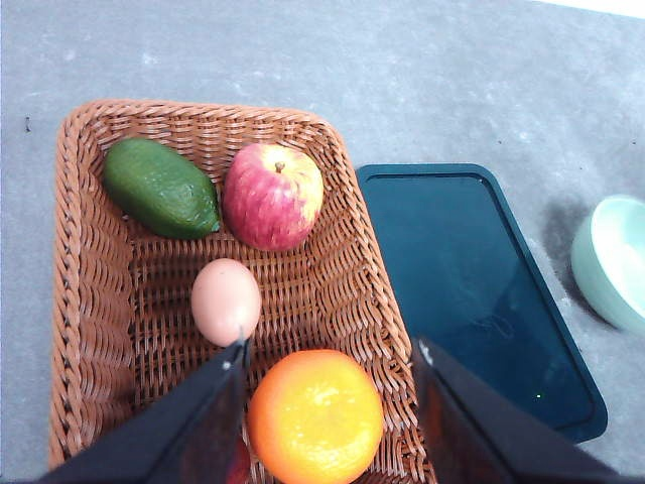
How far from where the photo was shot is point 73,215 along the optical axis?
0.266 meters

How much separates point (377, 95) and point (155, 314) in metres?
0.337

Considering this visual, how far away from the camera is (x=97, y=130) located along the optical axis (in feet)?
1.026

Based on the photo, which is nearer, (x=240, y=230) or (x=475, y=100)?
(x=240, y=230)

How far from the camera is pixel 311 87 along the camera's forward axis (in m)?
0.483

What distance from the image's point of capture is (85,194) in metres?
0.288

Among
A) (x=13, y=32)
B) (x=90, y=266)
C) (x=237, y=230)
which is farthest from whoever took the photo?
(x=13, y=32)

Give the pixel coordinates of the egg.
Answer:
(225, 300)

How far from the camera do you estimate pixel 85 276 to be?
26.3cm

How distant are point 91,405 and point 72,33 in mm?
351

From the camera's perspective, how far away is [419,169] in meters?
0.458

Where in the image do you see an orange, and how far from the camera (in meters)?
(315, 415), 0.246 meters

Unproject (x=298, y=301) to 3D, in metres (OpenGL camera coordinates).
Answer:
(-0.028, -0.046, -0.342)

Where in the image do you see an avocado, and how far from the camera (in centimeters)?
(160, 189), 29.7 centimeters

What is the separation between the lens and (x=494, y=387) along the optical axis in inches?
14.37

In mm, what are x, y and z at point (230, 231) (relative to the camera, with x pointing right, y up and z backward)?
(-78, 7, -341)

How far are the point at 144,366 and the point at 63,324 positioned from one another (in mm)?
66

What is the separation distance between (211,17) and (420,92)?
0.803 ft

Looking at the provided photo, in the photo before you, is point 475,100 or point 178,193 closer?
point 178,193

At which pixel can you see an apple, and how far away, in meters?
(272, 195), 0.299 meters

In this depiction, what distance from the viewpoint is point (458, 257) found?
0.421 meters
